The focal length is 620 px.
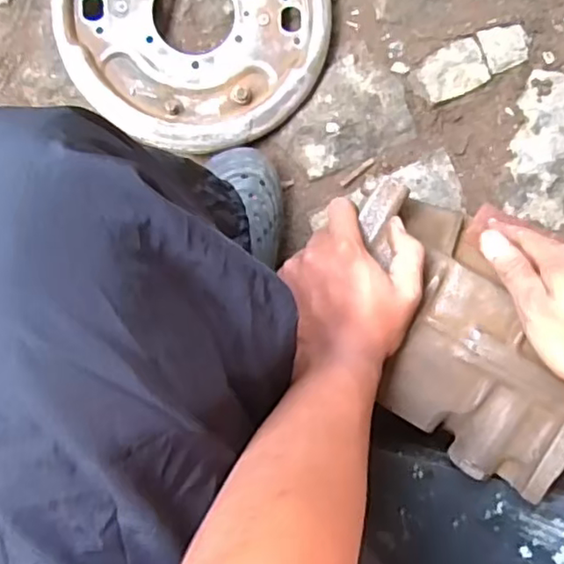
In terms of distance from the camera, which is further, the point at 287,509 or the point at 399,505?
the point at 399,505

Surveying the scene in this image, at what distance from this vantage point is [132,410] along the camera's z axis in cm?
26.1

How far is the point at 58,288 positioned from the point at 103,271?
18mm

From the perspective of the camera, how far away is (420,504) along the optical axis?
50.7 cm

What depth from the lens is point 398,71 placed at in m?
0.704

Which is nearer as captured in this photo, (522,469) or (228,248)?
(228,248)

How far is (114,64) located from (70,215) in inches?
19.57

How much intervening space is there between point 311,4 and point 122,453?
1.879 ft

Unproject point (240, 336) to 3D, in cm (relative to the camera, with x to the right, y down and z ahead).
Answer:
(-2.2, 2.9, 33.6)

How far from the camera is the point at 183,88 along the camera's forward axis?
0.684 meters

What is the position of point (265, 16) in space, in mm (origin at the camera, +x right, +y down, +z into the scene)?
(-18, -298, 677)

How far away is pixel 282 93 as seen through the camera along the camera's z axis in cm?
68.6

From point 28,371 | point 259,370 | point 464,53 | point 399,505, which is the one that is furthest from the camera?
point 464,53

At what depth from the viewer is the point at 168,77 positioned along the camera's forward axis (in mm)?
680

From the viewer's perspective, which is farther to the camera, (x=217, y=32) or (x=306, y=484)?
(x=217, y=32)

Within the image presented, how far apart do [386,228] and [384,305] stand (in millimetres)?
65

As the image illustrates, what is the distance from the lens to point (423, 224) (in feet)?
1.626

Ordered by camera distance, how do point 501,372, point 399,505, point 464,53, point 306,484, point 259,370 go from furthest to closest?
point 464,53 > point 399,505 > point 501,372 > point 259,370 > point 306,484

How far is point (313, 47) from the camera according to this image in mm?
682

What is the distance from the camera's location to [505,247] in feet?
1.393

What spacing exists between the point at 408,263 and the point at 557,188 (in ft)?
1.194

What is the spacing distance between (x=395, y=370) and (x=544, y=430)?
0.379ft

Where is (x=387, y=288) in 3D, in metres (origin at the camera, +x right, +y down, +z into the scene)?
(0.074, 0.004, 0.435)
